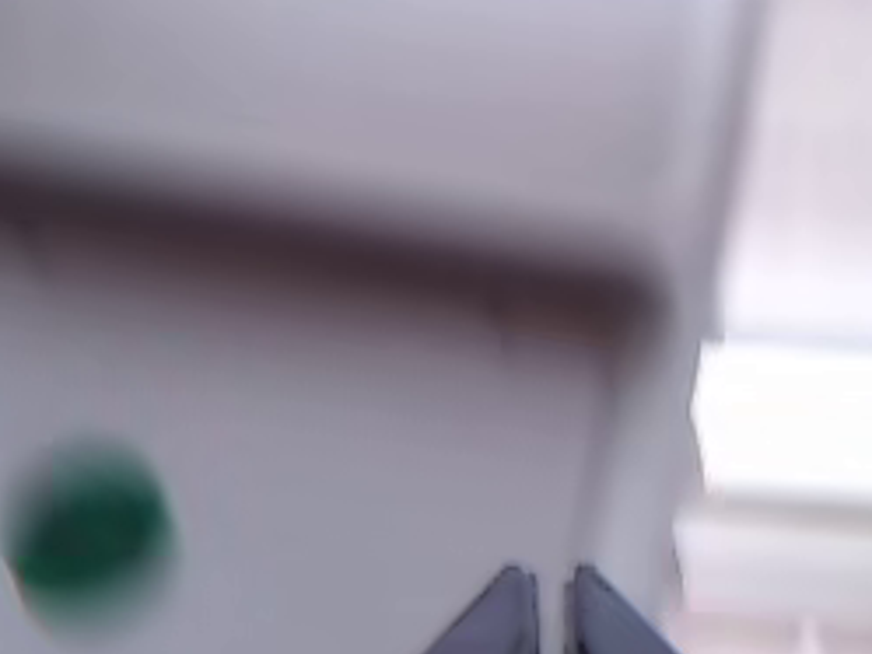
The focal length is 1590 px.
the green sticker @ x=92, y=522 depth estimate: 0.338 m
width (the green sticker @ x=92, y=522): 0.034 m
